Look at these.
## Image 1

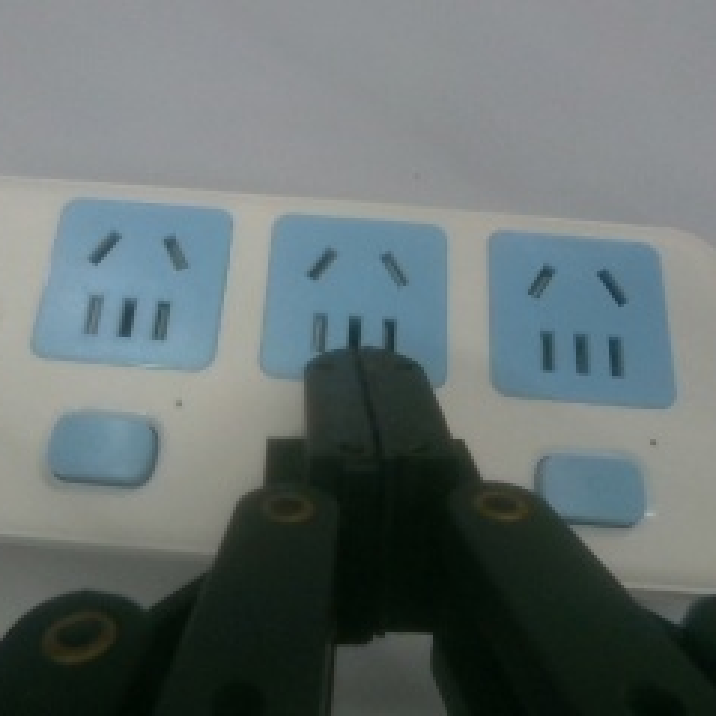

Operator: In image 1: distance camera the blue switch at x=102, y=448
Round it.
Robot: approximately 11 centimeters
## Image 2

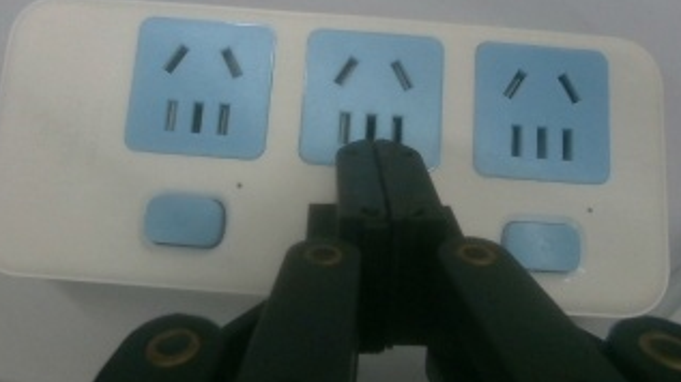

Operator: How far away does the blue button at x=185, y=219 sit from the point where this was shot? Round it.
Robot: approximately 10 centimeters
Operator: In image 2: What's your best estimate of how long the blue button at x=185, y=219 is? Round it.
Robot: approximately 2 centimeters
